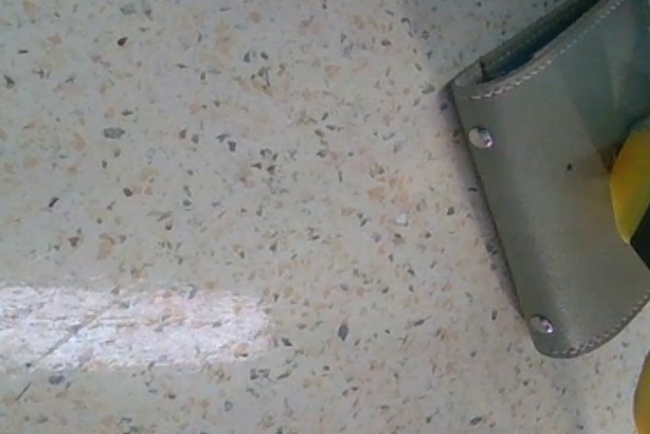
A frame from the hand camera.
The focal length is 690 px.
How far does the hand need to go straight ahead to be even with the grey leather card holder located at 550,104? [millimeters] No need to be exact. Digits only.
108
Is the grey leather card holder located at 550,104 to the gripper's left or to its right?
right
